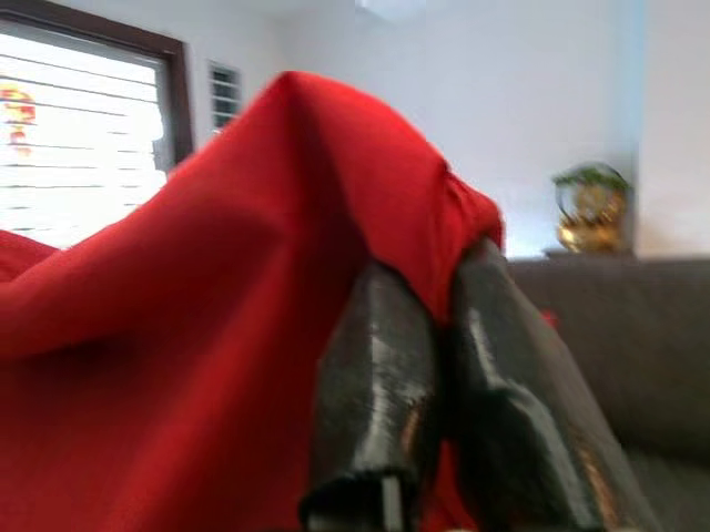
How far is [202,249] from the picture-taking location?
8.8 cm

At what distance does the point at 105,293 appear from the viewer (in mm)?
88

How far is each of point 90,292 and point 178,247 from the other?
0.065 ft

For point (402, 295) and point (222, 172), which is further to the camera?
point (222, 172)

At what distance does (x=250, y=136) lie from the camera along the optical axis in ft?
0.274

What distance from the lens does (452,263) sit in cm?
6.7

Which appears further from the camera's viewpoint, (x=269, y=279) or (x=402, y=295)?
(x=269, y=279)

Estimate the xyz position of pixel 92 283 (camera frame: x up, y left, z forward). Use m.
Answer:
(-0.004, 0.051, 0.087)

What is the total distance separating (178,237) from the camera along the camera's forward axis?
3.38 inches

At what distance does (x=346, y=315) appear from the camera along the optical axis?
0.203 feet

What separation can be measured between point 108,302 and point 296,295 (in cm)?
3.7

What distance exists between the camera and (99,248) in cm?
8.7

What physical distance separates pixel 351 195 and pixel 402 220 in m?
0.012

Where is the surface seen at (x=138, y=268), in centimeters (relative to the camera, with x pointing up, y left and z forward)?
(-0.1, 4.2, 8.6)

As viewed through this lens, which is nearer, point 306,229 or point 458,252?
point 458,252

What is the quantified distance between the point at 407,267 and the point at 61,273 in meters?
0.069

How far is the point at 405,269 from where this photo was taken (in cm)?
6.6

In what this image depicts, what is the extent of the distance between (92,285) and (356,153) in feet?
0.188

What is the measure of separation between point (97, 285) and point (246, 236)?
0.099ft

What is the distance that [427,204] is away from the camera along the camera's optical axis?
0.224 feet

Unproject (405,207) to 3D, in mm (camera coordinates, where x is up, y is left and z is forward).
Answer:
(8, -8, 69)
